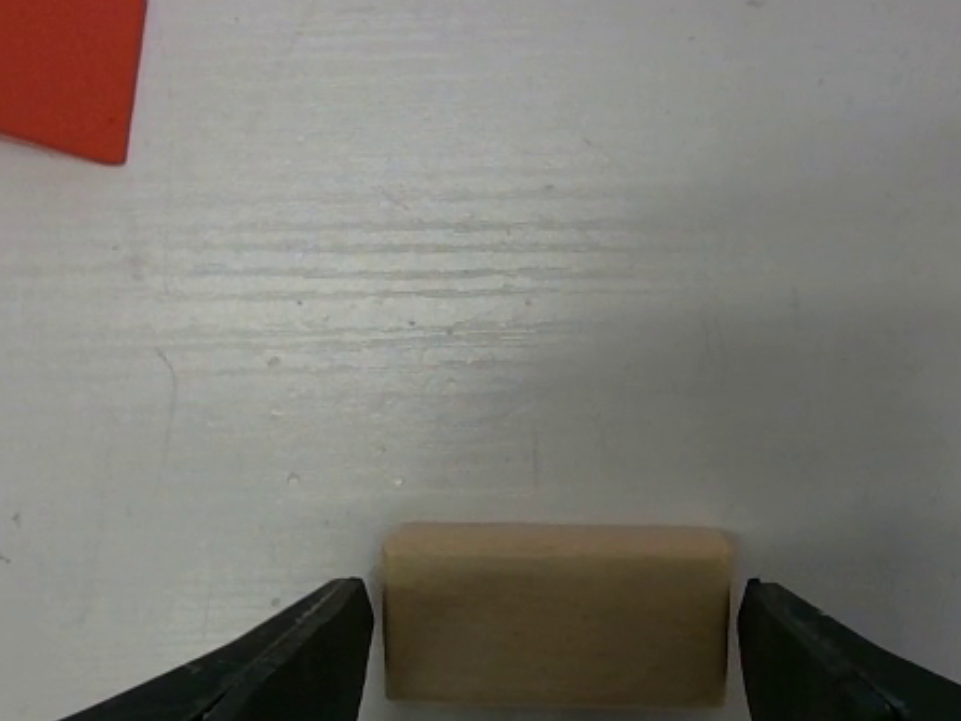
If I put my fingers on the left side of the red block located at [29, 61], from the camera's view, are they between the red block located at [29, 61] and the pale tan block located at [558, 616]?
no
If this photo were mirrored horizontally, which would appear on the left, the red block located at [29, 61] or the pale tan block located at [558, 616]?
the pale tan block
Taking image rows numbered from the bottom, is the row of the pale tan block located at [558, 616] minus the row of the red block located at [29, 61] positive or negative?
negative
